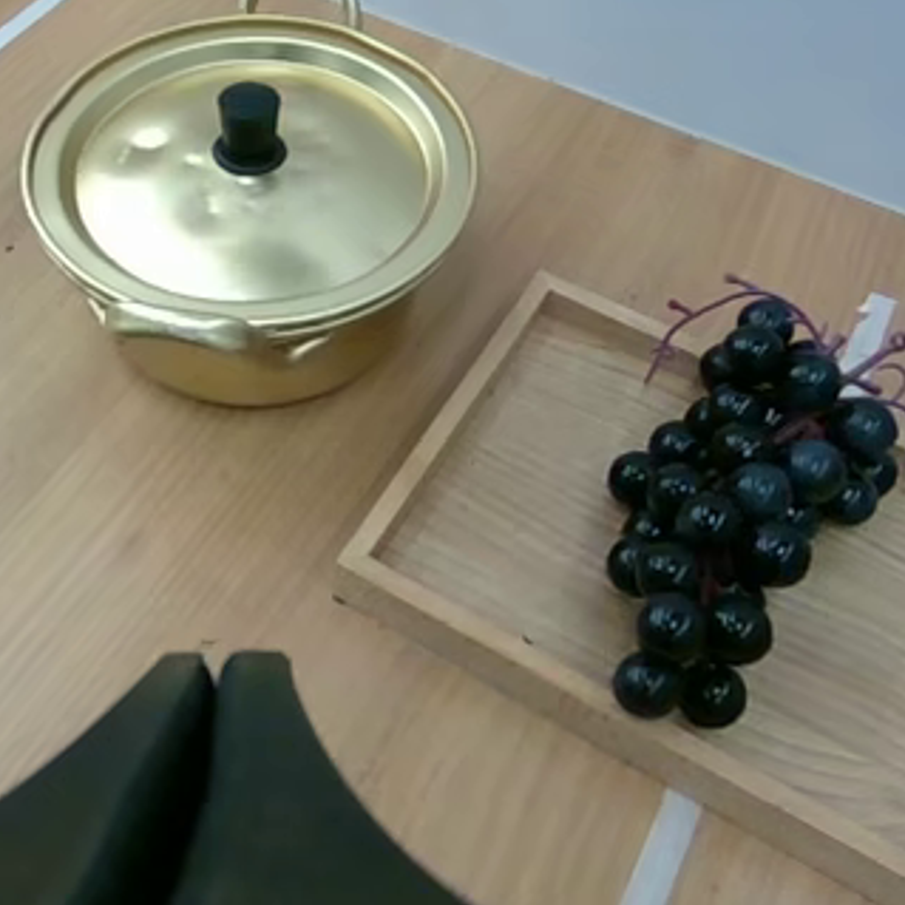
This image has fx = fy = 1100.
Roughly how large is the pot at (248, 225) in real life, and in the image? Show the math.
Actual span ≈ 16.6 cm
Edges: (150, 35), (382, 358)
Span in pixels = √((382 - 150)² + (358 - 35)²) = 398 px
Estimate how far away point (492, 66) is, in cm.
56.9
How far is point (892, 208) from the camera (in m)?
0.51
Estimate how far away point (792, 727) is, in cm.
35.4
